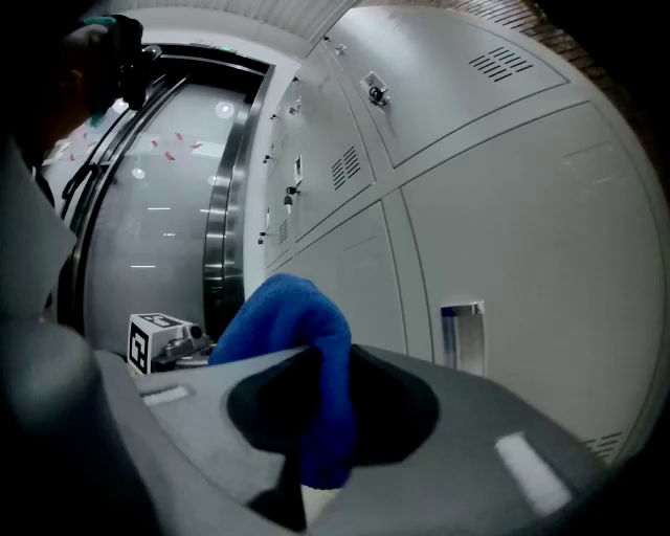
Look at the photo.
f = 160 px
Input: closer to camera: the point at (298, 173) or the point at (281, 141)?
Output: point at (298, 173)
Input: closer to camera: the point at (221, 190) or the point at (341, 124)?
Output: point at (341, 124)
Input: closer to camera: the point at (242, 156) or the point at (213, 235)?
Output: point at (213, 235)
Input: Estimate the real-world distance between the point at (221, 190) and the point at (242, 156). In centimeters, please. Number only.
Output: 26.7
